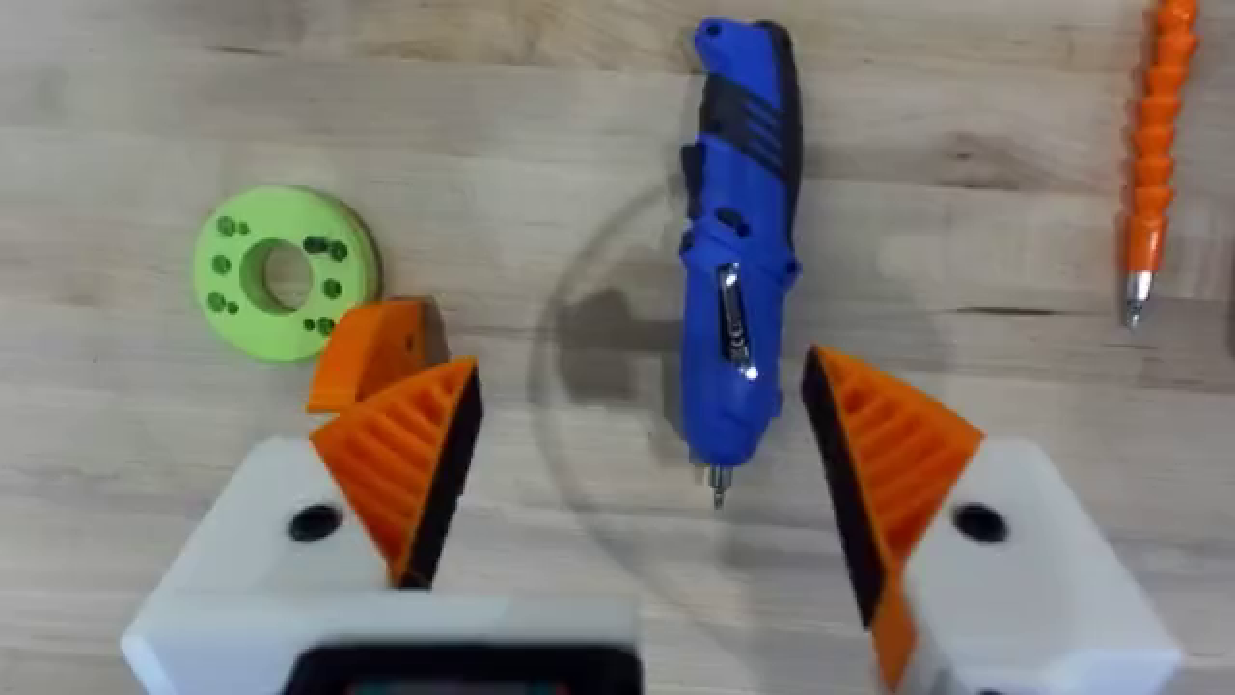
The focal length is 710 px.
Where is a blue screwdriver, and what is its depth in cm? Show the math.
Position in the image: (743, 155)
Edge pixels: (681, 261), (797, 264)
Apparent span = sqrt((797 - 681)**2 + (264 - 261)**2) = 116 px
Physical span ~ 5.3 cm
Depth = focal length * physical span / apparent span = 710 * 5.3 / 116 = 32.4 cm
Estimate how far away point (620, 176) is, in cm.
35.3
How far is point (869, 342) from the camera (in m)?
0.355
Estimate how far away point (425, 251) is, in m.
0.363
